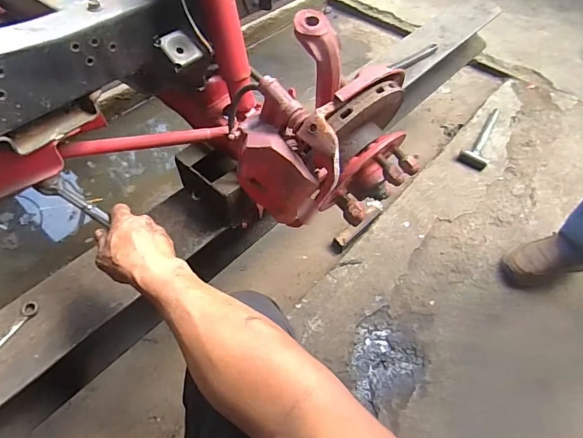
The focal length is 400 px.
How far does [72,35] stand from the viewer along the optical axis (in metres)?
0.486

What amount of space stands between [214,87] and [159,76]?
98 mm

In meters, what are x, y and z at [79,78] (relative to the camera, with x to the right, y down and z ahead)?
(-0.269, -0.179, 0.519)

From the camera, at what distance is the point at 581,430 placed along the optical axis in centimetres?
81.7

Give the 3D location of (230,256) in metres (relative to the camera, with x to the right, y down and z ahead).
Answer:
(-0.122, 0.075, 0.813)

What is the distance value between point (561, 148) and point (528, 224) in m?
0.375

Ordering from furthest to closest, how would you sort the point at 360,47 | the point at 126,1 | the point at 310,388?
the point at 360,47 → the point at 126,1 → the point at 310,388

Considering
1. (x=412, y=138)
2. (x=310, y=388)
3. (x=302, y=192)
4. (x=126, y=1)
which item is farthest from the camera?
(x=412, y=138)

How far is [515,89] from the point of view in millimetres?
1437

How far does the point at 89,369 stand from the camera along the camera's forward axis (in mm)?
672

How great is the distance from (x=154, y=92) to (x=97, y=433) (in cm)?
70.7

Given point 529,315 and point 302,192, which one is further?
point 529,315

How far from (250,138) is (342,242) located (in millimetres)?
673

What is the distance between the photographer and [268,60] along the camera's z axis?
1646 mm

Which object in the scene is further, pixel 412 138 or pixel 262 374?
pixel 412 138

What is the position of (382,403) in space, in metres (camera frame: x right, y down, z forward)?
(0.195, 0.391, 0.845)

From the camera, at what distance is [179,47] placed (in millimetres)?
563

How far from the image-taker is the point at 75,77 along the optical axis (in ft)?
1.687

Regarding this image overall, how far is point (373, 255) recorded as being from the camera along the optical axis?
1034 millimetres

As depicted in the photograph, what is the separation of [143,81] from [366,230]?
2.158 feet

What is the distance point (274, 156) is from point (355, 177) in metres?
0.132

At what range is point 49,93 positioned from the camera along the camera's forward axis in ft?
1.640

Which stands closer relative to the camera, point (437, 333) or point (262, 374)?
point (262, 374)
